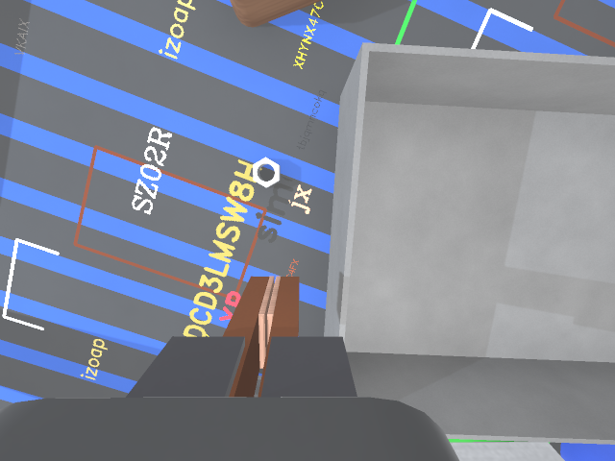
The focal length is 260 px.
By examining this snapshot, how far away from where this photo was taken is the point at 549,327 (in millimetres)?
187

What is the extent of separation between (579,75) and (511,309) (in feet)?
0.480

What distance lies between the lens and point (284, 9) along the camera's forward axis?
0.477ft

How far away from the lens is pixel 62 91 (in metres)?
0.158

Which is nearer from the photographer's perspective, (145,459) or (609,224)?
(145,459)

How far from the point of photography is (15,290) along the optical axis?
0.182m

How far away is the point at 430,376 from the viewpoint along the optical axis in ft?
0.557

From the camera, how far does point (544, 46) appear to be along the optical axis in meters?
0.155

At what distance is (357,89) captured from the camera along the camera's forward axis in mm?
101

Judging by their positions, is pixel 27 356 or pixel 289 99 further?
pixel 27 356

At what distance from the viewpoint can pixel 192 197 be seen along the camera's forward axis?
6.71 inches

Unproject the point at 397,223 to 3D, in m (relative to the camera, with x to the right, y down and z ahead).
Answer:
(0.059, -0.005, 0.172)

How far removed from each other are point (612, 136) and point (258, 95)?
222mm

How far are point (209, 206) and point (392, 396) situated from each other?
163 millimetres

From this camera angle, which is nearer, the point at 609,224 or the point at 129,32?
the point at 129,32

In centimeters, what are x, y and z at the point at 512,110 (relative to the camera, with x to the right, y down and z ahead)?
(12.5, -7.3, 15.9)

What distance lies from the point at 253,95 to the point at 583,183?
21.8 cm
